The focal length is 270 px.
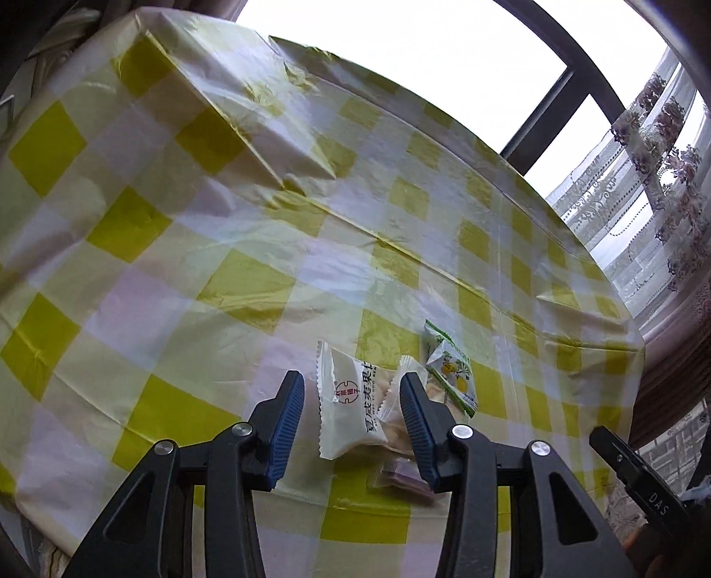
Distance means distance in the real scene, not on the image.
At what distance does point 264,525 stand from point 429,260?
0.290 meters

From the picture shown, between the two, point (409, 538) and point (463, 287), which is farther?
point (463, 287)

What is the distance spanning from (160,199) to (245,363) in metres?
0.153

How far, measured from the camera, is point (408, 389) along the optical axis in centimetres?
10.7

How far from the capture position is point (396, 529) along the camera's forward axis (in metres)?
0.124

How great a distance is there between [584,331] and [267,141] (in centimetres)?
53.6

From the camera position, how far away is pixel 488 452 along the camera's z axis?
65mm

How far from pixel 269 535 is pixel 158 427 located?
7.7cm

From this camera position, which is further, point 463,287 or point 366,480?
point 463,287

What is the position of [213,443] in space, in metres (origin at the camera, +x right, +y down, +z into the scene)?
(-0.042, 0.042, 0.070)

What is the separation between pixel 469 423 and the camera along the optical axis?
197 mm

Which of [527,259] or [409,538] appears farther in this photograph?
[527,259]

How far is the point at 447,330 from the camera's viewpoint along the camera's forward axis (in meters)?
0.255

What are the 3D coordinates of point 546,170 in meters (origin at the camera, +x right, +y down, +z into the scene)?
(0.515, -0.358, 0.518)

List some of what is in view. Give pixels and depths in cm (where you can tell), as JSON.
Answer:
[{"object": "yellow-and-white checked plastic cloth", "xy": [221, 248], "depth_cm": 18.6}, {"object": "purple sweet", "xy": [402, 479], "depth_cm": 13.6}, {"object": "clear cracker packet", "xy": [397, 424]}, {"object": "green-and-white packet", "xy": [451, 371], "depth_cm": 19.1}]

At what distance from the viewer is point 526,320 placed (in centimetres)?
34.7

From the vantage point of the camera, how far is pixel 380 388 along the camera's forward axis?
15.5cm

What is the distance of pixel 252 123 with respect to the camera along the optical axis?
0.209 m
